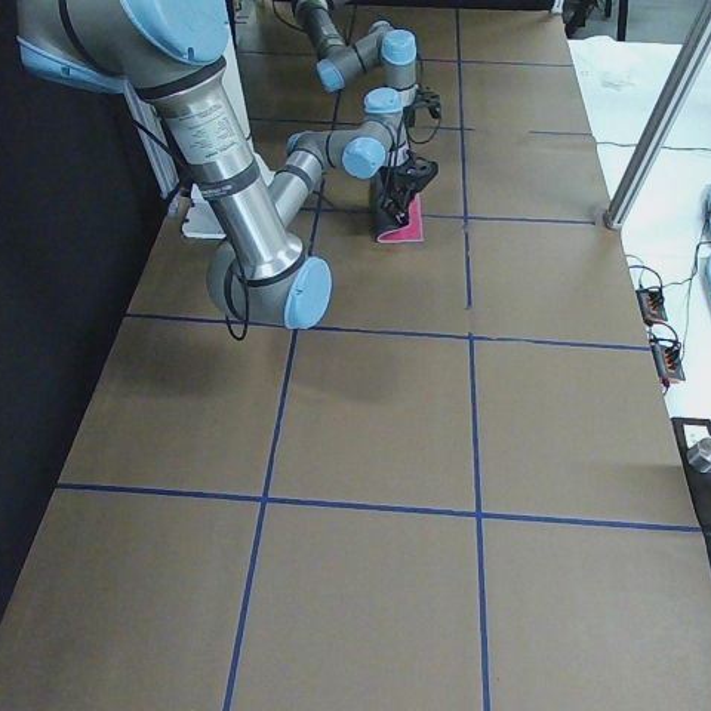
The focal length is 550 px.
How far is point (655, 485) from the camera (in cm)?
103.6
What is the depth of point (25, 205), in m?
1.01
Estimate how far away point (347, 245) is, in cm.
140.5
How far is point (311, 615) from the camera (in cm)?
91.1
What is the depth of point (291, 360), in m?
1.20
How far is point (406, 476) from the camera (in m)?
1.05
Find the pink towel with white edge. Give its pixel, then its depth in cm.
(414, 231), 141.1 cm
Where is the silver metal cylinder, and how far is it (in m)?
(705, 455), 1.082 m
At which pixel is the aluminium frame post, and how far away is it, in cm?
(652, 148), 123.4 cm
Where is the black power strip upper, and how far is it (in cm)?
(651, 299), 137.7 cm
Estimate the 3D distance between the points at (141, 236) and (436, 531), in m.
1.14
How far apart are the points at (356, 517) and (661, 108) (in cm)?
106.4
